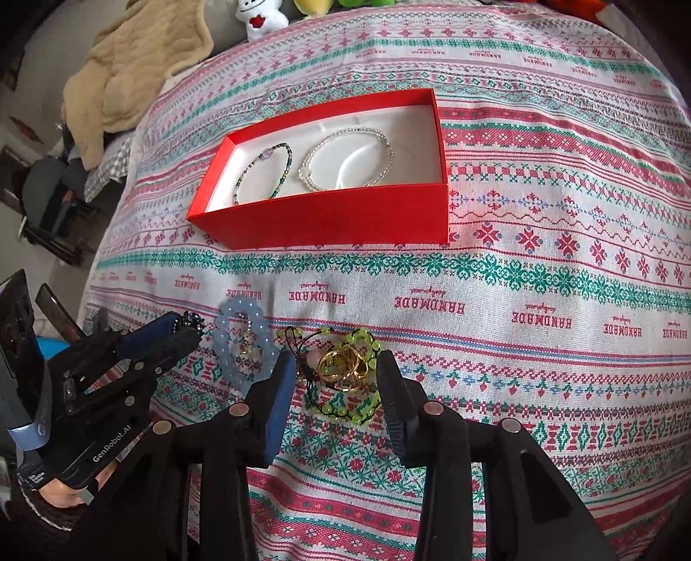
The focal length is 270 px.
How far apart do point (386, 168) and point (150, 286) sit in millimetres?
273

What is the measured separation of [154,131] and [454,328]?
0.728m

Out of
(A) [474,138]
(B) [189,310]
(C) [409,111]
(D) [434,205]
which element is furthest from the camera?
(B) [189,310]

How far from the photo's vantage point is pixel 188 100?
38.0cm

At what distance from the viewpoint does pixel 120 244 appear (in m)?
0.312

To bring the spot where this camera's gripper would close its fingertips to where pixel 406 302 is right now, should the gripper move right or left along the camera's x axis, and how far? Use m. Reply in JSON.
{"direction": "right", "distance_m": 0.039}

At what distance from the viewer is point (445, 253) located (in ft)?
0.500

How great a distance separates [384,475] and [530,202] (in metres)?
0.194

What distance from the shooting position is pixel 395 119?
0.153 meters

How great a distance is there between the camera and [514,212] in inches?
5.63

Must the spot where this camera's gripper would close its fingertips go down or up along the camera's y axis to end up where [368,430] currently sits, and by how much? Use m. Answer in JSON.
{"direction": "down", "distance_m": 0.043}

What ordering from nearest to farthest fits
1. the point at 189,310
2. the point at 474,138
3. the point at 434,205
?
1. the point at 434,205
2. the point at 474,138
3. the point at 189,310

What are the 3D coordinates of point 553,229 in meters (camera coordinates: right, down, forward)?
(0.140, -0.040, 0.127)

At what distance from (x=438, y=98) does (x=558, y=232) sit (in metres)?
0.157

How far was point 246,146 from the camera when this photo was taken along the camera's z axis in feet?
0.670

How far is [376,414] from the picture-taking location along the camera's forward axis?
0.140 m

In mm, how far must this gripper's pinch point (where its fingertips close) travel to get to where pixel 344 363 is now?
28

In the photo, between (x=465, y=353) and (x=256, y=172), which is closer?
(x=465, y=353)

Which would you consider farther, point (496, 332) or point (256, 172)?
point (256, 172)

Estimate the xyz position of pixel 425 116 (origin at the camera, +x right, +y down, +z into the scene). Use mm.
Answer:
(58, -117, 143)

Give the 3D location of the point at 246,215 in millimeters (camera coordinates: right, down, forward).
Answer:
(-60, -50, 162)

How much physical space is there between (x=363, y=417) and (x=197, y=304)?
169mm

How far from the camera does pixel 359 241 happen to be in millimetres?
173

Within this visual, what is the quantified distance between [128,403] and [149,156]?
0.525m

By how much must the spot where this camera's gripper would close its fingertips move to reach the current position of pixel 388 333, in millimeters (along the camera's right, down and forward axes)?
(29, -11, 25)

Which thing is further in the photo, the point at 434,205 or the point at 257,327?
the point at 257,327

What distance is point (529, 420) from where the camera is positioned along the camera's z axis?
0.352 ft
